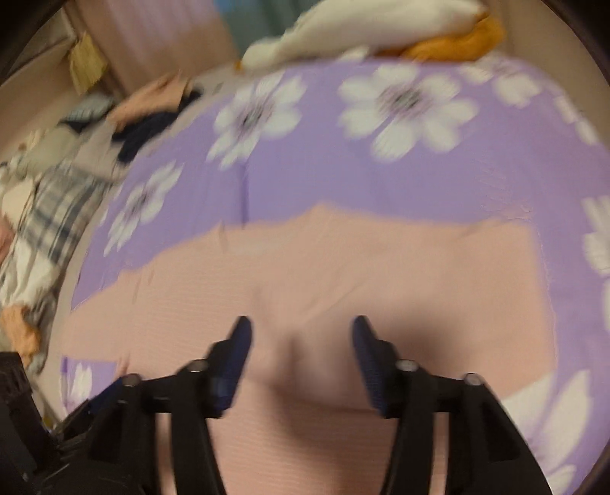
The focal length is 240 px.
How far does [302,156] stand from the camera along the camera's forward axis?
1.032 ft

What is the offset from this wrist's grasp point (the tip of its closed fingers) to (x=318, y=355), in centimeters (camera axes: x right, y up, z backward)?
(1.0, -3.3, -3.6)

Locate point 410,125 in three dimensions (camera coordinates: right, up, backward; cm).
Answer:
(15.3, 19.7, -27.4)

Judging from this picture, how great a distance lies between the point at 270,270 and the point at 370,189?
14.2 cm

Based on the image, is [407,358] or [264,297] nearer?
[407,358]

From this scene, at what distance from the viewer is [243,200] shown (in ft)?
1.006

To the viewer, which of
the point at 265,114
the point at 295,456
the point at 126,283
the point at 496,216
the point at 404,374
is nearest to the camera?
the point at 404,374

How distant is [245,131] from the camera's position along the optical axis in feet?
1.335

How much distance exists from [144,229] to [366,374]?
446mm

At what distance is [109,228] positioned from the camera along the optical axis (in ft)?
1.462

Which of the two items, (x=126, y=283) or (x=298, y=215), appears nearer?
(x=298, y=215)

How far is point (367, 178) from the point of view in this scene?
260mm

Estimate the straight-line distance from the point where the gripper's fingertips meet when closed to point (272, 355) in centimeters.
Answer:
6.7

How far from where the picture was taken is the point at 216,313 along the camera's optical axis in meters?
0.215

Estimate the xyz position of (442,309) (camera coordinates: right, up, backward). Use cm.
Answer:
(10.2, -3.6, -15.1)

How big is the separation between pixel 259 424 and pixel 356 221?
20.2cm

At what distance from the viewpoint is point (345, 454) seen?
0.399ft

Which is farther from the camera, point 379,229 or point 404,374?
point 379,229

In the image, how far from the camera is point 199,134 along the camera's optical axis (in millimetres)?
472

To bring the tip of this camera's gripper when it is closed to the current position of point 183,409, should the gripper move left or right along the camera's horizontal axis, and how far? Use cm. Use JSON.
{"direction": "left", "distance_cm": 3.6}

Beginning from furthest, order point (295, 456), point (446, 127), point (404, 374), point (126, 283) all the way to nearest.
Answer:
point (126, 283) → point (446, 127) → point (295, 456) → point (404, 374)

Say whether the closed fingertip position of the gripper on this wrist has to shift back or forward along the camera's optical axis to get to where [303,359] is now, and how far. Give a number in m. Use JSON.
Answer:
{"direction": "forward", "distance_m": 0.039}

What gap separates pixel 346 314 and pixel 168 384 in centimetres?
14.0

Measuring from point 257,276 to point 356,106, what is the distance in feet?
1.044

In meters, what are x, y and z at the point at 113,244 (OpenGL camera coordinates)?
(-0.417, 0.037, -0.388)

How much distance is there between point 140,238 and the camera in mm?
355

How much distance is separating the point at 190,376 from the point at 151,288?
260 mm
